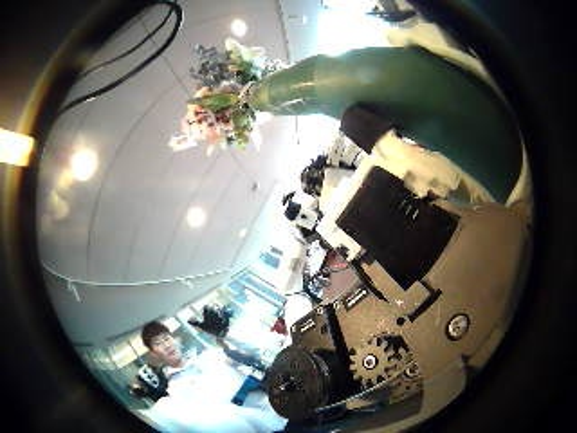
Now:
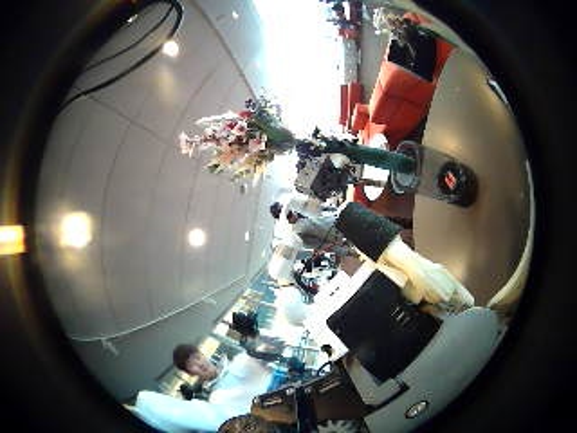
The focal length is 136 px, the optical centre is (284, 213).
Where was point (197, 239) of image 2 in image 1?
[195, 219]
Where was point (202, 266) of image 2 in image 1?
[192, 246]
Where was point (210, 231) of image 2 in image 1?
[210, 216]
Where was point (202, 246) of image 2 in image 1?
[199, 227]
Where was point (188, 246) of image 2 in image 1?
[185, 222]
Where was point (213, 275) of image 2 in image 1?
[199, 259]
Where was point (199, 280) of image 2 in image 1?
[184, 259]
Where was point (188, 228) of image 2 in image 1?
[192, 204]
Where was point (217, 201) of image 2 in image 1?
[228, 188]
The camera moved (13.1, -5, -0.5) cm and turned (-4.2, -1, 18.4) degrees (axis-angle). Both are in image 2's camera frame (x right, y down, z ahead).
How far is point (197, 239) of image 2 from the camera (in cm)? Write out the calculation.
Same point in image 1: (195, 219)
Lens distortion: too large to triangulate
Estimated depth ≈ 174.5 cm
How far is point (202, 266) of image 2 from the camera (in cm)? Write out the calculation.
Same point in image 1: (192, 246)
Lens distortion: too large to triangulate
Estimated depth ≈ 184.4 cm
